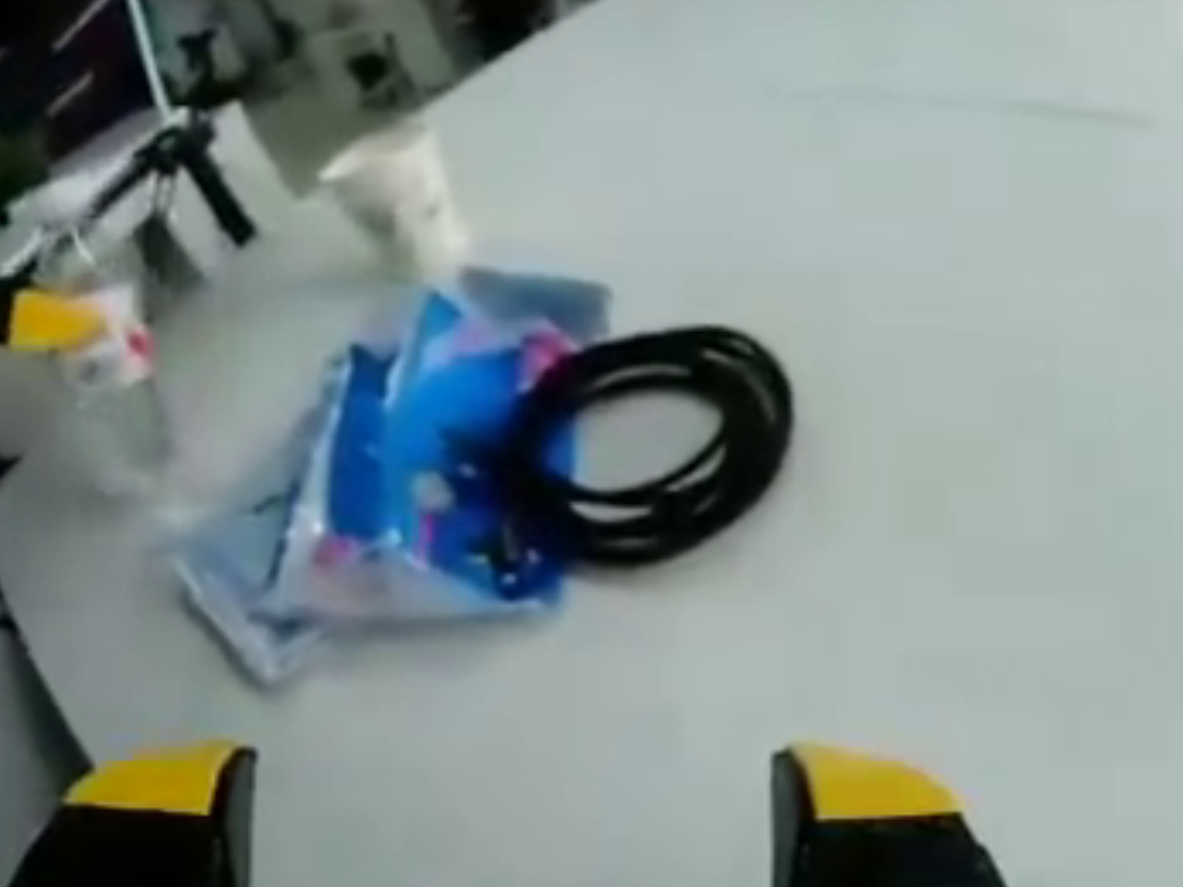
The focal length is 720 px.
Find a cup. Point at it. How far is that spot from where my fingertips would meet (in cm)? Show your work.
Where the fingertips would meet: at (551, 703), depth ≈ 12.8 cm
Cup: at (386, 175), depth ≈ 39.9 cm
Ahead = object depth - fingertip depth = 39.9 - 12.8 = 27.1 cm
Right of the fingertips ≈ -7.2 cm
Down from the fingertips ≈ -19.0 cm
Straight-line distance = sqrt(ahead^2 + right^2 + down^2) = sqrt(27.1^2 + (-7.2)^2 + (-19.0)^2) = 33.9 cm
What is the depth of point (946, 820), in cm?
7.2
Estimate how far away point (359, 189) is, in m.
0.40
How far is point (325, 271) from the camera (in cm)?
52.1
